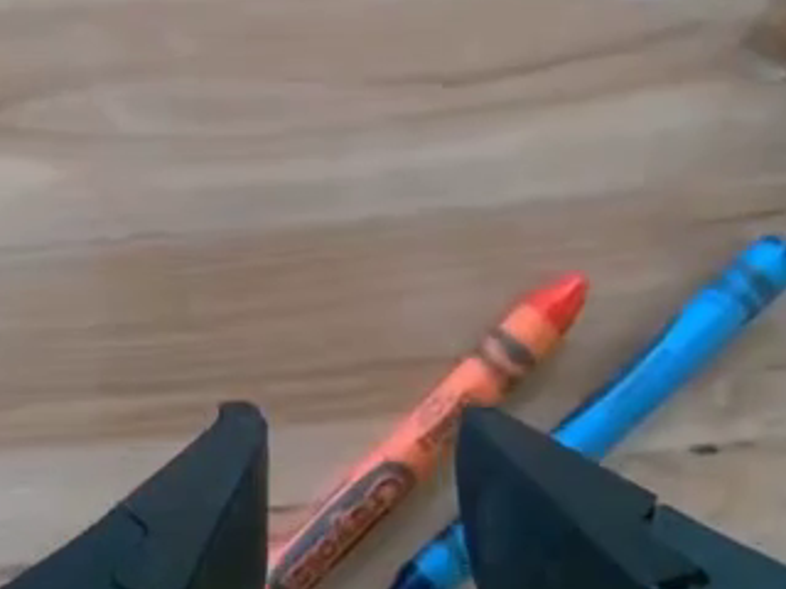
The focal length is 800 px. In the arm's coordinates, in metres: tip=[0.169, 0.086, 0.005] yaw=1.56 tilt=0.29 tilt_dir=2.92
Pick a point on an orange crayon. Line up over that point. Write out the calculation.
Orange crayon: pixel (421, 455)
Going straight down, the gripper lands at: (356, 403)
Error right in the image ≈ 0.009 m
Error up in the image ≈ -0.008 m
Image right, in the arm's axes = (cos(yaw), sin(yaw)) = (cos(1.56), sin(1.56)) = (0.011, 1.000)
Image up, in the arm's axes = (-sin(yaw), cos(yaw)) = (-1.000, 0.011)
Move = error right × image right + error up × image up = 0.009 × (0.011, 1.000) + (-0.008) × (-1.000, 0.011) = (0.008, 0.009) m
New position = tip + move = (0.169, 0.086) + (0.008, 0.009) = (0.177, 0.095) m
Length of the move = √(0.008² + 0.009²) = 0.012 m
Lined up before the move (within 0.02 m)? 0.012 < 0.02, so yes
